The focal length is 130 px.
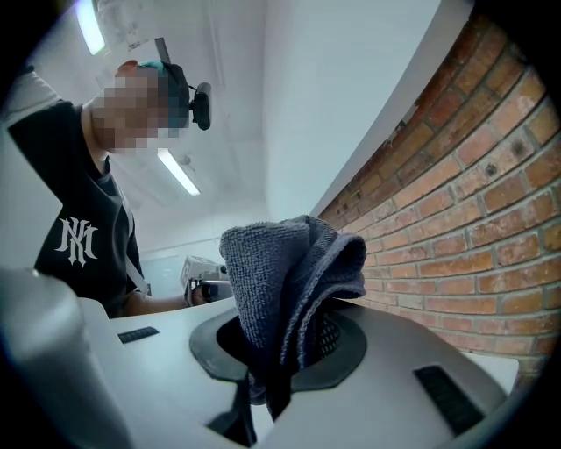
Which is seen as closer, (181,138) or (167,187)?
(181,138)

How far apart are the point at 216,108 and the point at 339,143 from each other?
1.759 m

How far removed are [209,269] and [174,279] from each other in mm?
3171

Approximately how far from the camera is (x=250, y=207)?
2.962m

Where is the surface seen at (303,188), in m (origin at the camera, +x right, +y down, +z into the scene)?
(0.137, -0.223, 0.788)

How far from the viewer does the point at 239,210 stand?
9.522 ft

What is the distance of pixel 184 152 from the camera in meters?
1.631

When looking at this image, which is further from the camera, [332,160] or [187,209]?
[187,209]

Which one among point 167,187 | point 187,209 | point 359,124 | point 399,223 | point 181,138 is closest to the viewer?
point 359,124

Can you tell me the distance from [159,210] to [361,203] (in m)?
3.909

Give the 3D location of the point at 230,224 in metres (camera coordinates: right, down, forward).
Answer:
(-1.117, -0.011, 2.776)

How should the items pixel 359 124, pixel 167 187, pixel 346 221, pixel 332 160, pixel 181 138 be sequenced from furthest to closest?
pixel 167 187 → pixel 181 138 → pixel 346 221 → pixel 332 160 → pixel 359 124

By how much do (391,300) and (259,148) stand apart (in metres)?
2.422

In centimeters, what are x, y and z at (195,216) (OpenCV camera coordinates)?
(-195.5, -19.1, 269.0)

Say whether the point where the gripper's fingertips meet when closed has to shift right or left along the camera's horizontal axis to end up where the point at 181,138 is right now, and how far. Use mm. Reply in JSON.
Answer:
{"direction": "left", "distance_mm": 1410}

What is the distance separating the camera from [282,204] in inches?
55.80

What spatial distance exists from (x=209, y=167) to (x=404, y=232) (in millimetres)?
2639

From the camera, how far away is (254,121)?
1.562 meters

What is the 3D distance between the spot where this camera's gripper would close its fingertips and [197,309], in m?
0.061

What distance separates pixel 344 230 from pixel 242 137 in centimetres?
195.8

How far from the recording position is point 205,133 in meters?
1.501

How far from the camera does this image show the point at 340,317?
0.064m

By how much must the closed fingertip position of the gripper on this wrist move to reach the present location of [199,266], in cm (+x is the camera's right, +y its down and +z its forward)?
(-15.8, 3.1, 13.0)

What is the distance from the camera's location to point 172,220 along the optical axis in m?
2.563

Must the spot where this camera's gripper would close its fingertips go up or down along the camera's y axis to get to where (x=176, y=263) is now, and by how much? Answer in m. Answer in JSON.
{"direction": "down", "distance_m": 0.794}

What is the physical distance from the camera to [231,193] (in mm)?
2951
